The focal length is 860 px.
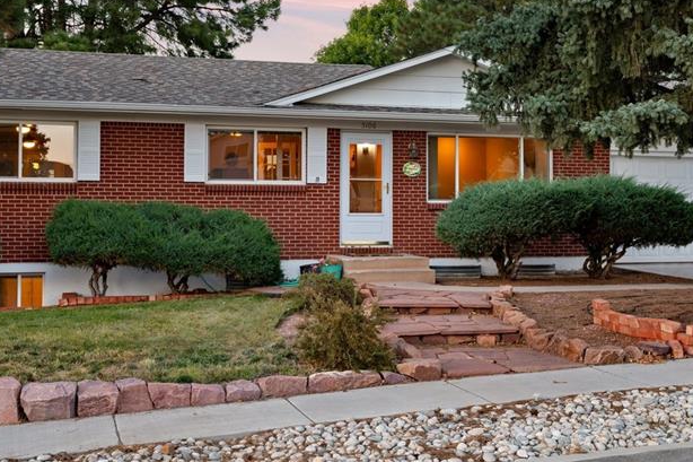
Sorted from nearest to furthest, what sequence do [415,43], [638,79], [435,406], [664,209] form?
[435,406]
[638,79]
[664,209]
[415,43]

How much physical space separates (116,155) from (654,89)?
8890mm

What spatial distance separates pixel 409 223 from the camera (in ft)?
51.4

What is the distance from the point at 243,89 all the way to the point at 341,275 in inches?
172

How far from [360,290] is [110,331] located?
3.51 meters

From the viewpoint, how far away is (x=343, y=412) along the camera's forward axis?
6451mm

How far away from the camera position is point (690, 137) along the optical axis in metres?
9.44

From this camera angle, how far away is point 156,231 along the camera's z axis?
13134 mm

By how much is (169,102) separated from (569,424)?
10.2 metres

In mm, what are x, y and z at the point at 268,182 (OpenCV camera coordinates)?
(-1377, -858, 15116)

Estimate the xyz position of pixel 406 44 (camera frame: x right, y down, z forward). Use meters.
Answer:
(2.52, -7.76, 35.39)

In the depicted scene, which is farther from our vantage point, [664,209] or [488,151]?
[488,151]

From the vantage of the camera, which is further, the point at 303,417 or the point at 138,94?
the point at 138,94

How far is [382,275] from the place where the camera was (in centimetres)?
1355

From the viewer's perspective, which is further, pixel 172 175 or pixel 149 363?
pixel 172 175

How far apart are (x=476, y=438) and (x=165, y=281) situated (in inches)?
370

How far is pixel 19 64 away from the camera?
16475mm

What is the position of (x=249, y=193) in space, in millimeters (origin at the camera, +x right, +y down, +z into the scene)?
(-1680, -654, 14999)

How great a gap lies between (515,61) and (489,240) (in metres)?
4.29

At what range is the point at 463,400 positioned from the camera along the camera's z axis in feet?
22.1

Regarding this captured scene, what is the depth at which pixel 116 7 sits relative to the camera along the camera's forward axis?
87.3 feet

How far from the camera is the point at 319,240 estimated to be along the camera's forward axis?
15.3 meters

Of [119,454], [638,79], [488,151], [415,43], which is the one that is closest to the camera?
[119,454]
